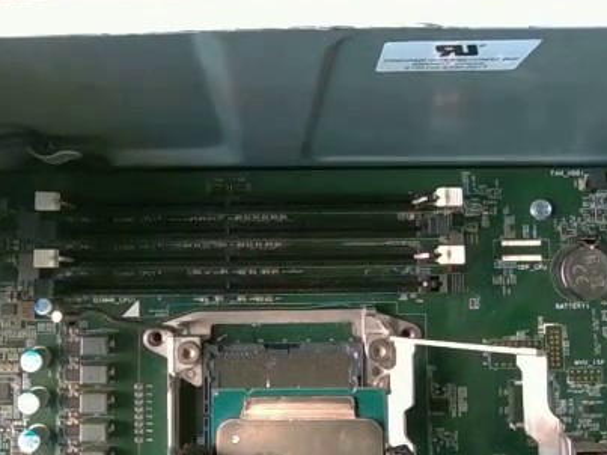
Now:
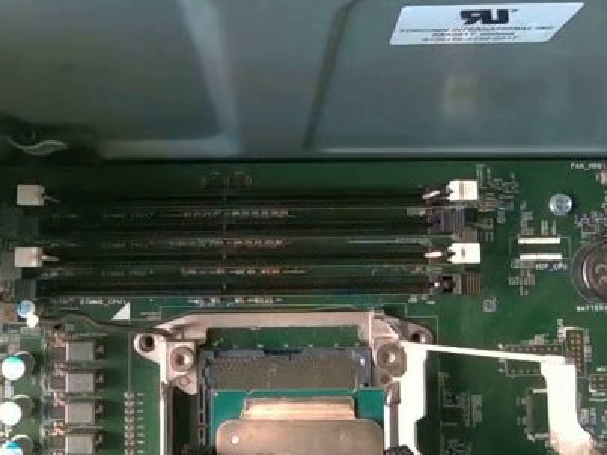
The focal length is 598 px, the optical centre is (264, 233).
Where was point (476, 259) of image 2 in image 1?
[461, 260]
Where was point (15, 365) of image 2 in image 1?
[33, 358]
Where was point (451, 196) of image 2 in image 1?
[438, 202]
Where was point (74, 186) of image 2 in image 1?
[87, 191]
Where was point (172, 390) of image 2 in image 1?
[179, 382]
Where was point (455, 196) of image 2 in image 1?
[442, 202]
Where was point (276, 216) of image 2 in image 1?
[275, 220]
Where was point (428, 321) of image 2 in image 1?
[417, 318]
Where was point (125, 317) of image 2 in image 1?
[135, 314]
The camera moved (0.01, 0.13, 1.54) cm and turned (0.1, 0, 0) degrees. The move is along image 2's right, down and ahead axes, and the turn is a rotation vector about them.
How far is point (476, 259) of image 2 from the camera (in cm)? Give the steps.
In image 1: (461, 260)
Lens distortion: small
Without the rotation = (461, 260) rotated by (-0.1, 0, 0) degrees = (461, 261)
Shift in x = 461 - 476 = -15 px
Pixels from centre = 461 - 264 = 197 px
Depth = (focal length * move right - pixels from centre * move ahead) / shift = (598 * 0.01 - 197 * 1.54) / (-15) = (5.98 - 303.38) / (-15) = -297.4 / (-15) = 19.8 cm
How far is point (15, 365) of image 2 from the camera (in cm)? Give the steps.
In image 1: (33, 358)
Lens distortion: small
Without the rotation = (33, 358) rotated by (-0.1, 0, 0) degrees = (33, 359)
Shift in x = 33 - 15 = 18 px
Pixels from centre = 33 - 264 = -231 px
Depth = (focal length * move right - pixels from centre * move ahead) / shift = (598 * 0.01 - (-231) * 1.54) / 18 = (5.98 - (-355.74)) / 18 = 361.72 / 18 = 20.1 cm
